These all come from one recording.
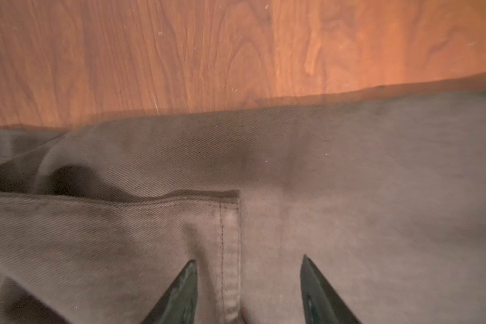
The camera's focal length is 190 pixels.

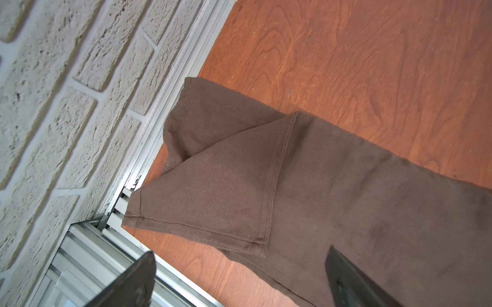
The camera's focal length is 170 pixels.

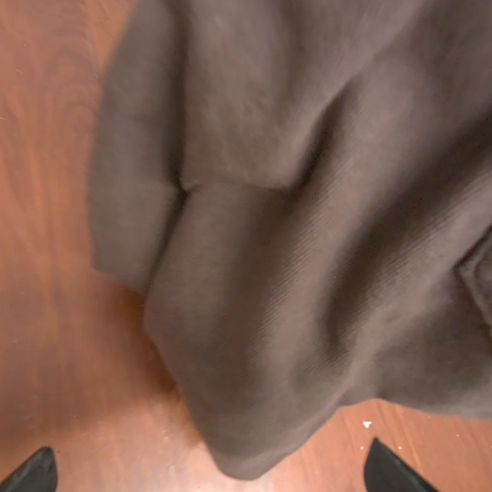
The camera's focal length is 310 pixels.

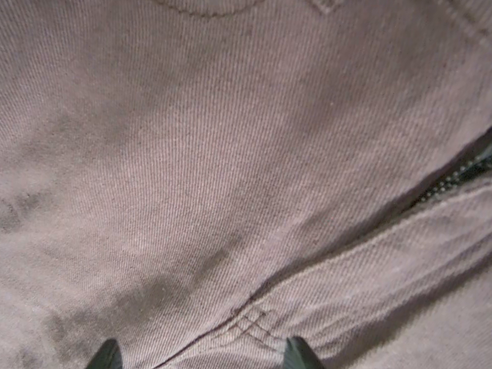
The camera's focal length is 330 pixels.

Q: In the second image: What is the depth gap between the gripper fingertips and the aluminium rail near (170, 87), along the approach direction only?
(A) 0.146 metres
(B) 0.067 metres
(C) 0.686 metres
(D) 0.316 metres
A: (D) 0.316 metres
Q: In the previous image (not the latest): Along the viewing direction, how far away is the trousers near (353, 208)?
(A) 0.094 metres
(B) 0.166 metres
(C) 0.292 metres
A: (A) 0.094 metres
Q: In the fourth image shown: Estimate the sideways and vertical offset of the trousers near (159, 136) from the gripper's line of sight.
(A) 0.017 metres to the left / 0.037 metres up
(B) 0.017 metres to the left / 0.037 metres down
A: (A) 0.017 metres to the left / 0.037 metres up
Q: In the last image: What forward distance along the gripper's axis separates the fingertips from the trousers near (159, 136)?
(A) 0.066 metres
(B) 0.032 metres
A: (A) 0.066 metres
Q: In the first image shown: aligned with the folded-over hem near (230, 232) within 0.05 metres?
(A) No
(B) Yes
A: (B) Yes
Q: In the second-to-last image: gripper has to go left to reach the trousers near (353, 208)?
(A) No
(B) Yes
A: (A) No
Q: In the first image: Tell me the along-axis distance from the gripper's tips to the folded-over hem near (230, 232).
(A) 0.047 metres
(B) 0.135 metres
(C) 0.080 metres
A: (A) 0.047 metres
